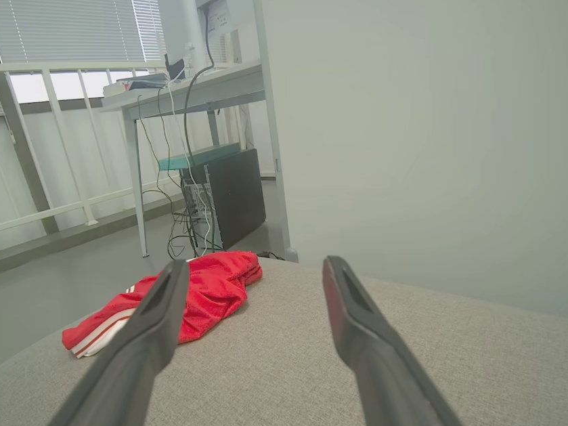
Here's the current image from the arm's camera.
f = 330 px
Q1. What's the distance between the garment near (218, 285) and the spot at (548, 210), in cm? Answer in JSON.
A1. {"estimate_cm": 55.7}

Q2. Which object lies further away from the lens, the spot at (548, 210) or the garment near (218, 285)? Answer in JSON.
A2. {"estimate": "spot at (548, 210)"}

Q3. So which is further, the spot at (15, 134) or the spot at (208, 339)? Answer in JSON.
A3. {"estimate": "spot at (15, 134)"}

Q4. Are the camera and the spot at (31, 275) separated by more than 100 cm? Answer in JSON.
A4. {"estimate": true}

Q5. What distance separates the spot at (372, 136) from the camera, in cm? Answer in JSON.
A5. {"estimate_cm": 74.6}

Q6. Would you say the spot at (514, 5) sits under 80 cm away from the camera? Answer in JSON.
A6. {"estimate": true}

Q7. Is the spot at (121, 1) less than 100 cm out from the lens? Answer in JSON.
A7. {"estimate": false}

